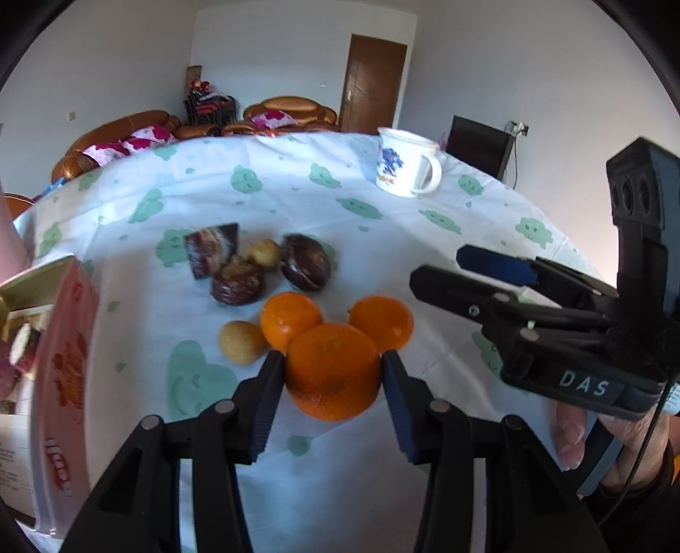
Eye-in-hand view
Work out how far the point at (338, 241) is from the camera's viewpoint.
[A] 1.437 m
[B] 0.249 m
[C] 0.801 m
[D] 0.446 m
[B] 0.249 m
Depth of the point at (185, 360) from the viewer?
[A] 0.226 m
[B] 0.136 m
[B] 0.136 m
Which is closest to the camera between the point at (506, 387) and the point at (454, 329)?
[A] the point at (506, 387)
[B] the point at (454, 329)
[A] the point at (506, 387)
